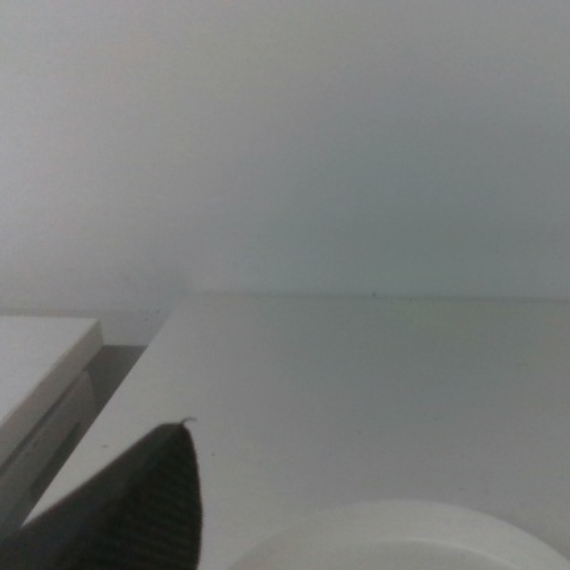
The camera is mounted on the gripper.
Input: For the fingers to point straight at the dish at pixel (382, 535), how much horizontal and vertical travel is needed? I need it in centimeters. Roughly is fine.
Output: left: 1 cm, down: 18 cm
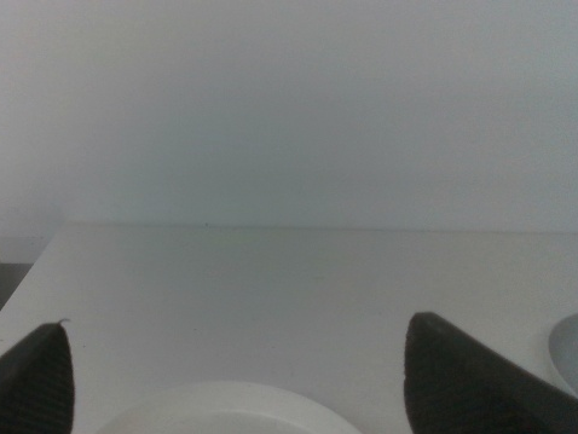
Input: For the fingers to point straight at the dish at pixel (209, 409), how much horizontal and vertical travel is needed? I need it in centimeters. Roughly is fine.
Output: left: 1 cm, down: 18 cm
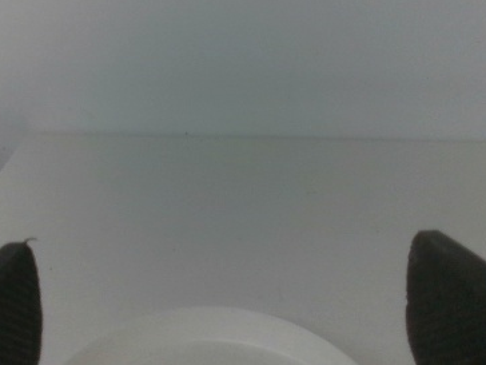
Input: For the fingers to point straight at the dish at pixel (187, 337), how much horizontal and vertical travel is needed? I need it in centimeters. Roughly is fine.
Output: left: 1 cm, down: 18 cm
